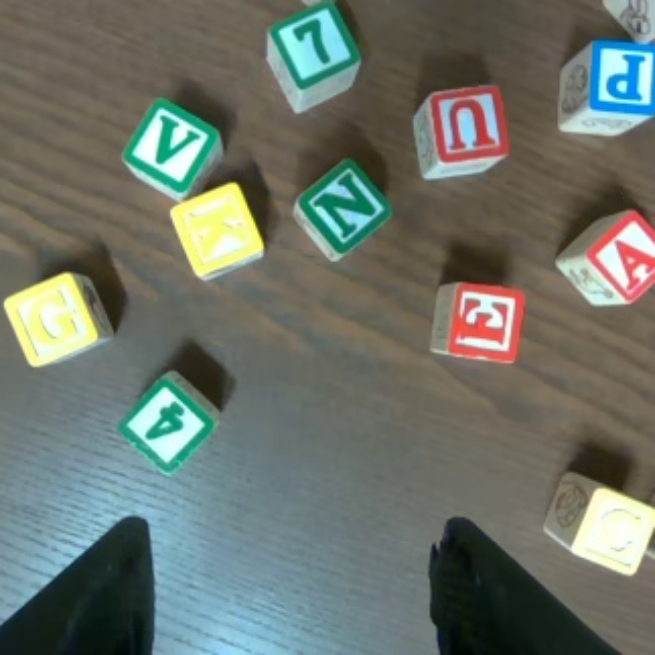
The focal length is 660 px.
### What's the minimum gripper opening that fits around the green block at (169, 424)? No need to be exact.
3 cm

